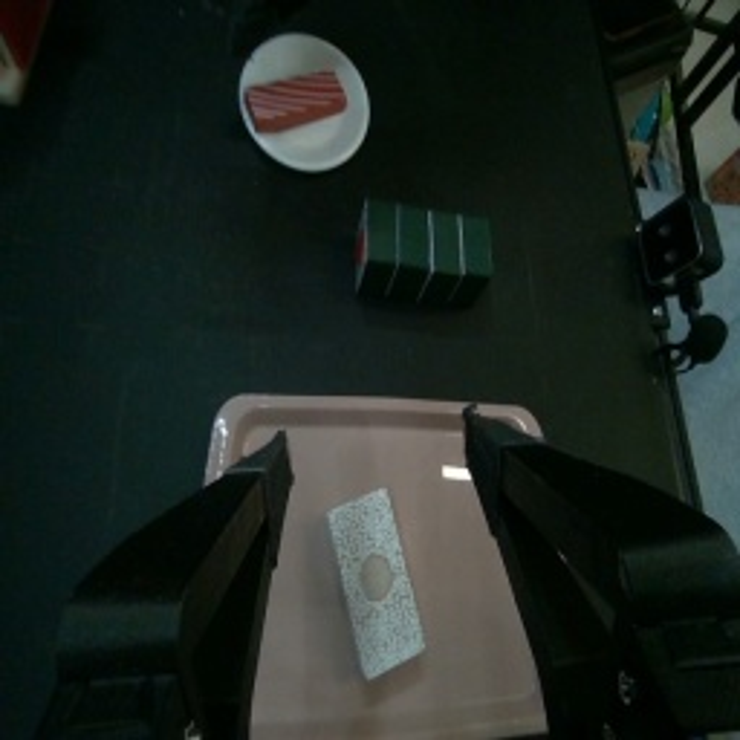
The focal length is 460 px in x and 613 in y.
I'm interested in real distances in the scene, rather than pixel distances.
### How far is the spot at pixel (414,463) to the spot at pixel (559,247)? Roughly is fine.
19 cm

### Estimate the distance that separates the spot at pixel (328,637) and the spot at pixel (287,651). Roughly is fine.
2 cm

### Find the pink slab. Give the pixel, then the depth in cm. If it isn't there, say "none".
(304,622), 26 cm

### How distant is the spot at pixel (270,345) from the plate @ (304,102)? Roughly is fine. If it isn't there, say "none".
14 cm

### Locate the small green box and estimate the distance from the camera (cm). If it isn't there, say "none".
(426,252), 30 cm

